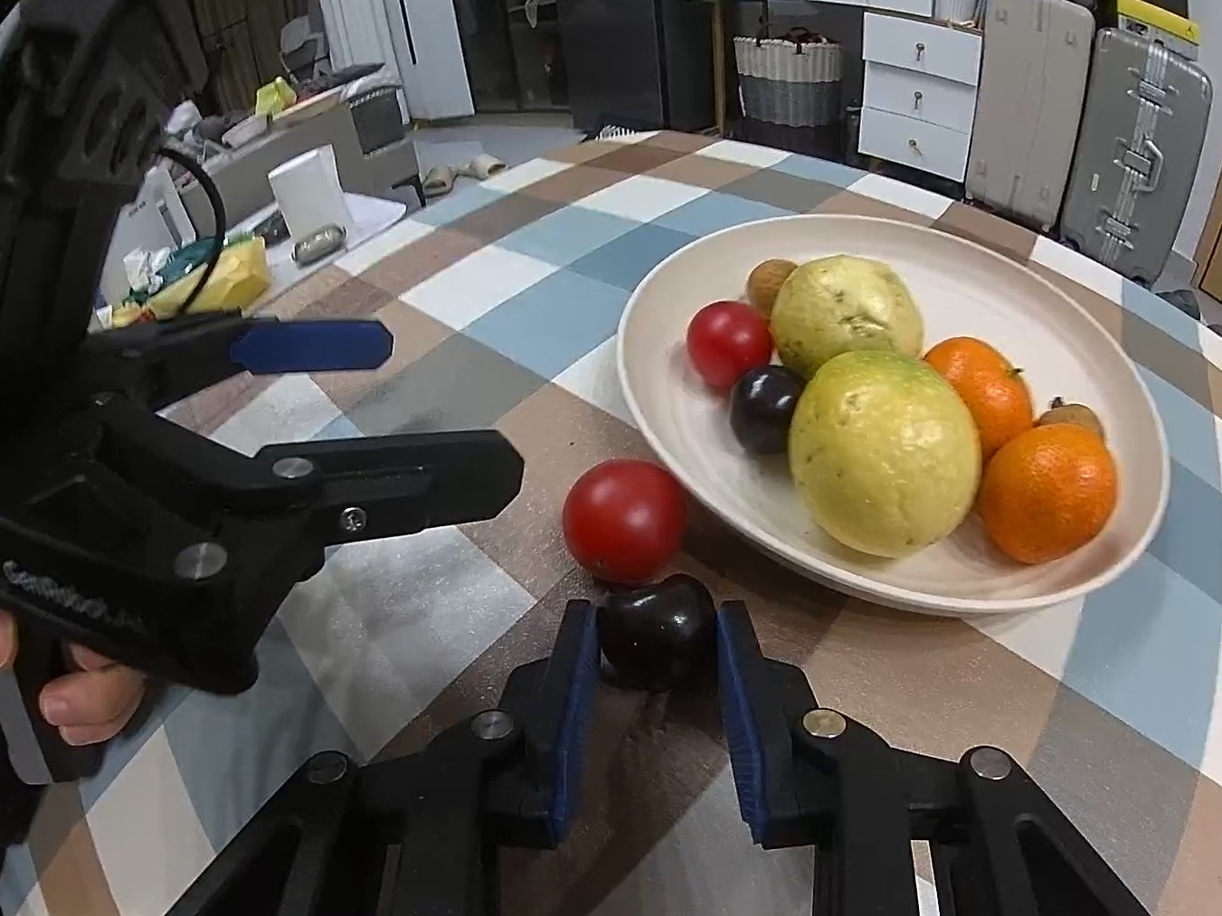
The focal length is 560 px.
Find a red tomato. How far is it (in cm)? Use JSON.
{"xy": [625, 514], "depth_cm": 11.9}
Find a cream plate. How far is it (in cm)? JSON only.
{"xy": [967, 290], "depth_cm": 19.4}
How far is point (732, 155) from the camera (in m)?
0.34
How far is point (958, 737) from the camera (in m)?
0.10
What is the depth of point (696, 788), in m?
0.10
